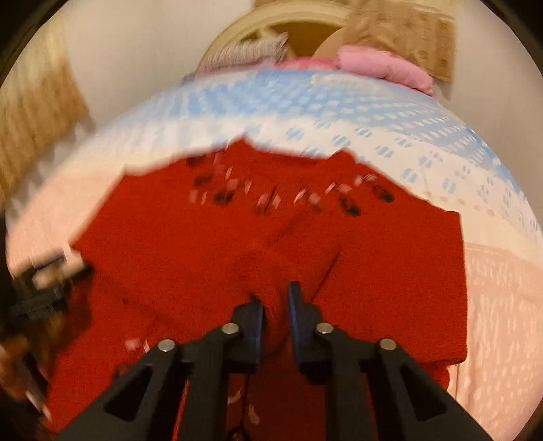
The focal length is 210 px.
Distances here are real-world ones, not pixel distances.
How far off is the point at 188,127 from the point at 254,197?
0.972 ft

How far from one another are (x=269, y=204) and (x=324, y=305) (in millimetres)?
115

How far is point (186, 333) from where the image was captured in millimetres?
128

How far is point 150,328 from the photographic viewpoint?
0.13 m

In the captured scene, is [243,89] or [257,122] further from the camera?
[243,89]

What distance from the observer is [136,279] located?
0.516ft

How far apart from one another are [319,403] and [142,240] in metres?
0.21

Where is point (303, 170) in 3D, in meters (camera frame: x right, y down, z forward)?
(0.035, -0.076, 0.241)

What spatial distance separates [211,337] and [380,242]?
0.16 meters

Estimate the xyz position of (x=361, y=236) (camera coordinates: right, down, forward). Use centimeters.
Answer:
(7.8, 0.3, 17.6)

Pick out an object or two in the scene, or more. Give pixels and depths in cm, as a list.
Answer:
- red garment (237, 237): 18.3 cm

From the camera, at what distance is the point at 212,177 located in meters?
0.25

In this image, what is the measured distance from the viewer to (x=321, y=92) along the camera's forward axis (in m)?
0.49

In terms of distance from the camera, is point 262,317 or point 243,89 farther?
point 243,89

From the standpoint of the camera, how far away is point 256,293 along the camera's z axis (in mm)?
116

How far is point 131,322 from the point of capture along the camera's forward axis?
0.432 feet

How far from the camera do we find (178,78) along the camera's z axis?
148.2 cm

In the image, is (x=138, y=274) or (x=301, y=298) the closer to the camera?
(x=301, y=298)
